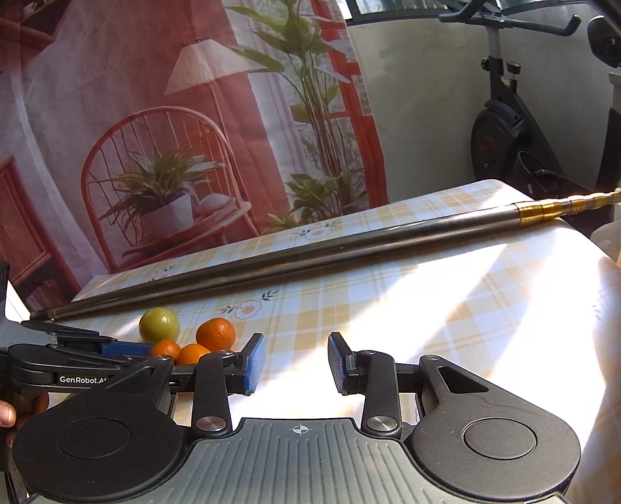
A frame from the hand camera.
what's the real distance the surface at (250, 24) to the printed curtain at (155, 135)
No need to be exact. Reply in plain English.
The surface at (250, 24) and the printed curtain at (155, 135) are 16 inches apart.
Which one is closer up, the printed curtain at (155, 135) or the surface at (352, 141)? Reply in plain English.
Checking the printed curtain at (155, 135) against the surface at (352, 141), the one with less depth is the printed curtain at (155, 135).
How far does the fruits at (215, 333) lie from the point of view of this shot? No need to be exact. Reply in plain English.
Along the camera's viewing axis, the fruits at (215, 333) is 10 inches out.
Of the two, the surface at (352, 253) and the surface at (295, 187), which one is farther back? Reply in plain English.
Between the surface at (352, 253) and the surface at (295, 187), the more distant from the lens is the surface at (295, 187).
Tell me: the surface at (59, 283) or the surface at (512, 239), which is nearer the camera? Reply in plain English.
From the camera's viewpoint, the closer of the surface at (59, 283) and the surface at (512, 239) is the surface at (512, 239).
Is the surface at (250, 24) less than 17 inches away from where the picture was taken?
no
